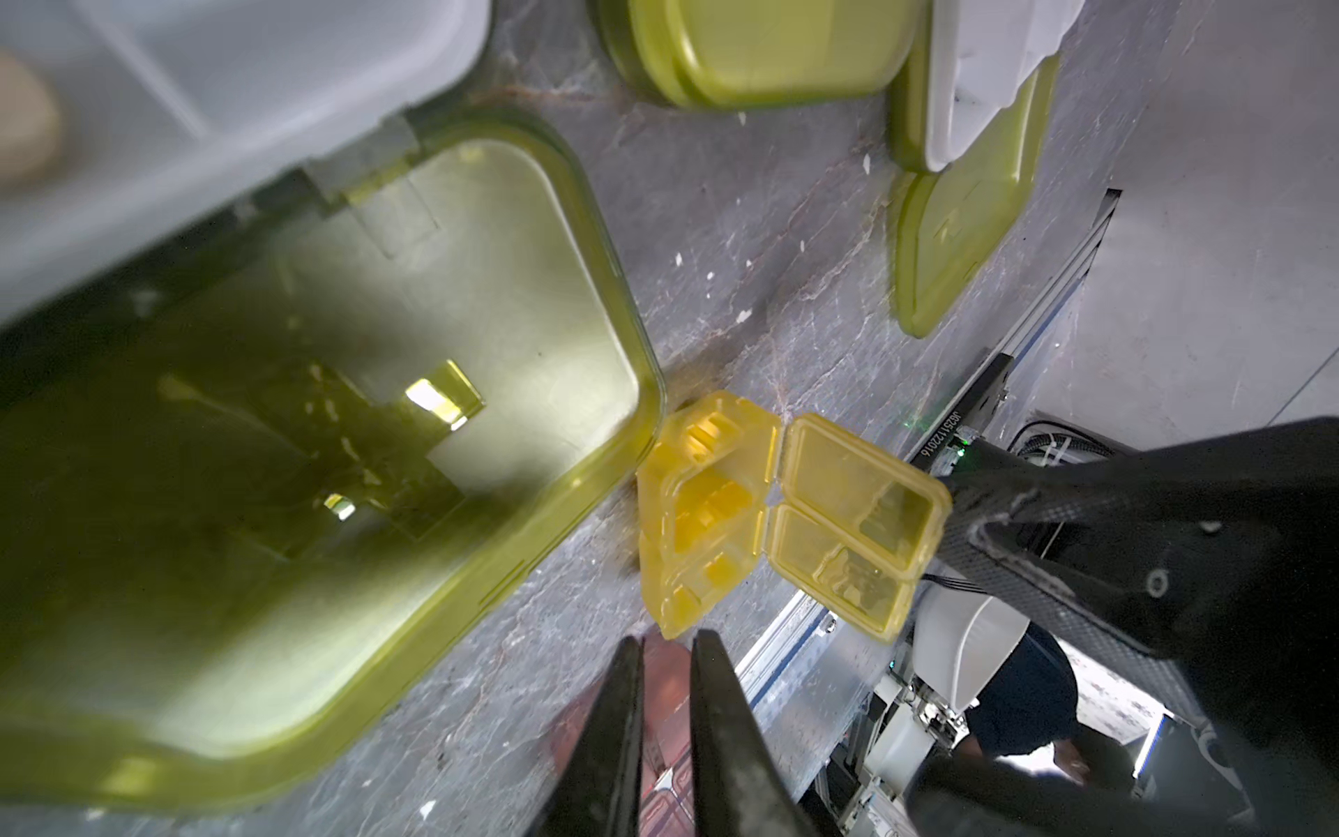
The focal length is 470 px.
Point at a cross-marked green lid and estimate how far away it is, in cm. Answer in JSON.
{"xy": [955, 210], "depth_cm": 19.1}
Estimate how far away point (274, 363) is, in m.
0.06
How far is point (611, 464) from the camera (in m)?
0.11
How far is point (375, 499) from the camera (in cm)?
7.8
